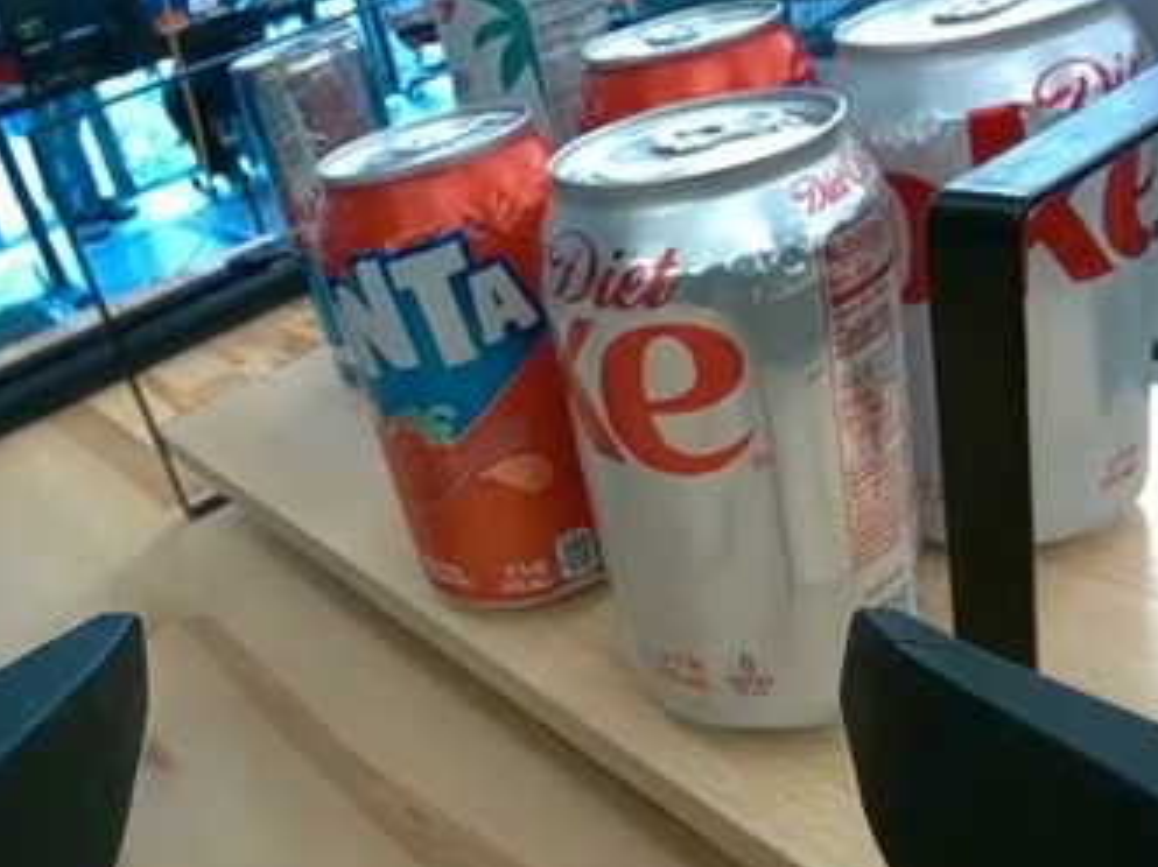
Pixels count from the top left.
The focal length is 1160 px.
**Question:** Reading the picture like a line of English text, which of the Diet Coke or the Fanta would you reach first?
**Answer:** the Fanta

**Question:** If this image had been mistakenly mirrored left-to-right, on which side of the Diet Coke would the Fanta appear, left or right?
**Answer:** right

